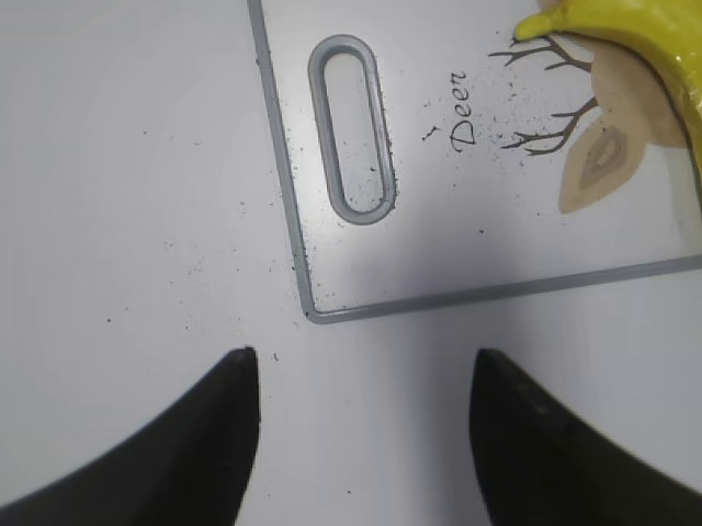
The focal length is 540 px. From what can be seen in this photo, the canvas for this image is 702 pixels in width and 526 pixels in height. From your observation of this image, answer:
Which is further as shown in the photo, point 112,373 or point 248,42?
point 112,373

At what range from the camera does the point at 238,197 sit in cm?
33.0

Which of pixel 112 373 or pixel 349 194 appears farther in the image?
pixel 112 373

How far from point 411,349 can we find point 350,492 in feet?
0.33

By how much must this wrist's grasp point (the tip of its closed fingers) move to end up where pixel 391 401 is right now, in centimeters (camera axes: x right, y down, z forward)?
(2.1, 6.4, 21.7)

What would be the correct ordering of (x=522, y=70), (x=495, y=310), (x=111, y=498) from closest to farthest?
(x=111, y=498), (x=522, y=70), (x=495, y=310)

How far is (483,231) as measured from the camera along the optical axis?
0.32 meters

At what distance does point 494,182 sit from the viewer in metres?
0.32

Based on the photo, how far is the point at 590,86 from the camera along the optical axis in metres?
0.31

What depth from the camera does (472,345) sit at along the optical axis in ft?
1.09

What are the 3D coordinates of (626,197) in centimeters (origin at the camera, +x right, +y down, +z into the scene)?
(15.6, -2.8, 31.1)

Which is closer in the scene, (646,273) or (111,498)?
(111,498)

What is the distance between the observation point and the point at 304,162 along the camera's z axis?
0.32 metres

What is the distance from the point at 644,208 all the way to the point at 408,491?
0.22 metres

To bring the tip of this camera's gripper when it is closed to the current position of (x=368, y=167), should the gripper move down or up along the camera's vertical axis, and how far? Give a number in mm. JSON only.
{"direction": "up", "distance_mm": 80}

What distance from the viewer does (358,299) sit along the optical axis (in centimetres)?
32.7

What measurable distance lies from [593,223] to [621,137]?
0.05 metres

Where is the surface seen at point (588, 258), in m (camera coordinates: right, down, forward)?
(0.137, 0.006, 0.317)

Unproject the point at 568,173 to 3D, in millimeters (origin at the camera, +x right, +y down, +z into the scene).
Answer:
(123, -42, 312)

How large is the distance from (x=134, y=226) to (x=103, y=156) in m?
0.05

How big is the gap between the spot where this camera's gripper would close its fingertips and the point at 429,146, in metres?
0.22

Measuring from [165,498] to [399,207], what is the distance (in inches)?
10.34

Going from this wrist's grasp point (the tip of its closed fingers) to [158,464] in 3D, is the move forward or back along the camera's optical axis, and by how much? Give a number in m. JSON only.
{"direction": "back", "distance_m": 0.046}

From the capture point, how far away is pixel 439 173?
0.32 meters

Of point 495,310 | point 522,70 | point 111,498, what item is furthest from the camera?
point 495,310

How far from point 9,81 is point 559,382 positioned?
1.255 feet

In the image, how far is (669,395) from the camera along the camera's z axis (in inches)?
12.90
